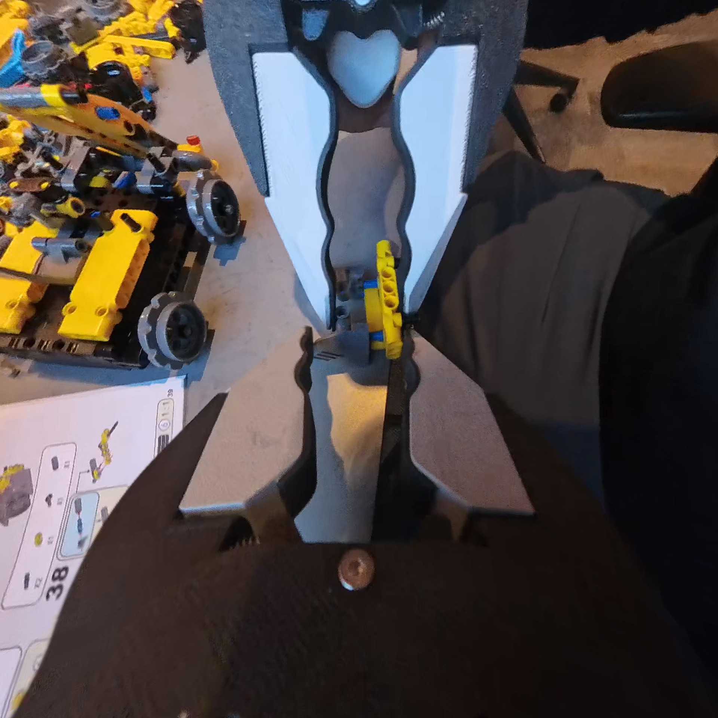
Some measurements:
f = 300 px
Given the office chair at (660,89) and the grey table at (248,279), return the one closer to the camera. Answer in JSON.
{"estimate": "grey table"}

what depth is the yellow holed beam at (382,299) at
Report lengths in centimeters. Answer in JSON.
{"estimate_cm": 14.1}

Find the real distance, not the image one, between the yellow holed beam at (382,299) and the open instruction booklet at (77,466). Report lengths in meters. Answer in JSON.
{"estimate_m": 0.180}

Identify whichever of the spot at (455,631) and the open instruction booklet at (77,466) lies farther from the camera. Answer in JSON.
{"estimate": "open instruction booklet at (77,466)"}

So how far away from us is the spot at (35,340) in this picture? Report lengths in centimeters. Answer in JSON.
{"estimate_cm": 15.1}

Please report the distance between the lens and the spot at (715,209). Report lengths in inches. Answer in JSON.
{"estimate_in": 10.1}

